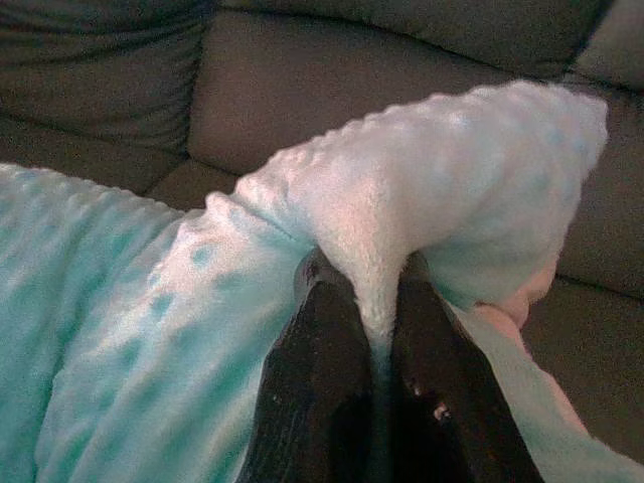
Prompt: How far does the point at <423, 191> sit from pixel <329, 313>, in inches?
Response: 1.6 inches

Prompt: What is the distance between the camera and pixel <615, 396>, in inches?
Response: 17.3 inches

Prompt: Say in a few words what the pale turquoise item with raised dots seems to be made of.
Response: Soft, plush fleece-like fabric

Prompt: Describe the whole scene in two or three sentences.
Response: A pair of dark gripper fingers is pinching a fold of a soft, pale turquoise blanket with a raised dot texture. Part of the fabric is lifted into a bunch above the fingertips, while the rest drapes to the left and below. Behind it is a dark grey-brown couch with padded cushions and visible seams.

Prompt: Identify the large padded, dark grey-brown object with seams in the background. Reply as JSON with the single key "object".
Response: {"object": "couch"}

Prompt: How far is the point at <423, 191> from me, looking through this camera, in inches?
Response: 3.6 inches

